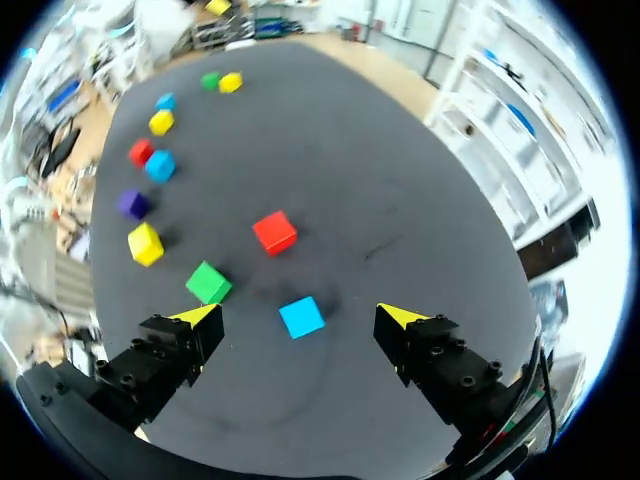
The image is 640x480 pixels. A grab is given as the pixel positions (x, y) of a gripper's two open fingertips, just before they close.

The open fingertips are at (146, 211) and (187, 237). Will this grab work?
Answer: No

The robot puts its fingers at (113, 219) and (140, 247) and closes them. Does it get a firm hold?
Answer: No

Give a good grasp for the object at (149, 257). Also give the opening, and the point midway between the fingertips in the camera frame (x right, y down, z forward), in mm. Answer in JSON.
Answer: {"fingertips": [[132, 264], [172, 238]], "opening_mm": 66, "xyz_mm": [-182, 22, 199]}

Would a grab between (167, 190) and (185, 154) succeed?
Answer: No

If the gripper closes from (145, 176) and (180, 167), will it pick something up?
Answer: Yes

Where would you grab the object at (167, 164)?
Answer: [[145, 172], [180, 171]]

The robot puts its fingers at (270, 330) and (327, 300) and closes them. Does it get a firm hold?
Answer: Yes

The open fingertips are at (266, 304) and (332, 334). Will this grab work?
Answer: Yes

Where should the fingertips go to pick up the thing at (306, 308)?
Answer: [[275, 328], [324, 306]]

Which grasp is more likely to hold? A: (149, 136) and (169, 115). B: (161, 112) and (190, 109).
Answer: A

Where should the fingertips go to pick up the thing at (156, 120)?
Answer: [[149, 126], [178, 124]]

